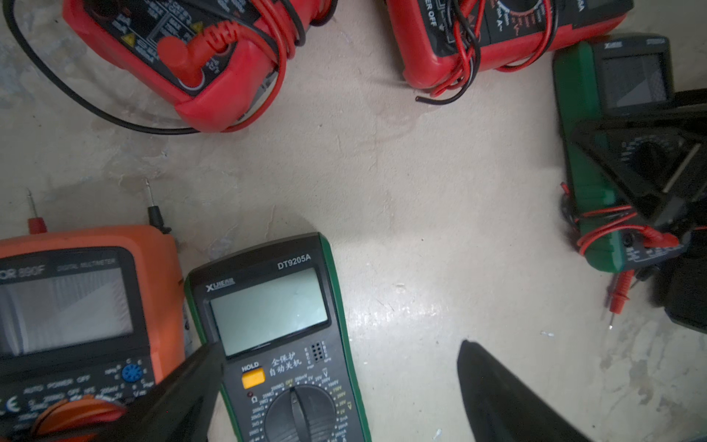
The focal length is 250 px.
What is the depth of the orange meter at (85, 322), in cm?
10.8
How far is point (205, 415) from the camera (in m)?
0.083
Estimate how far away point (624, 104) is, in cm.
18.1
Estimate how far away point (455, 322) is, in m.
0.198
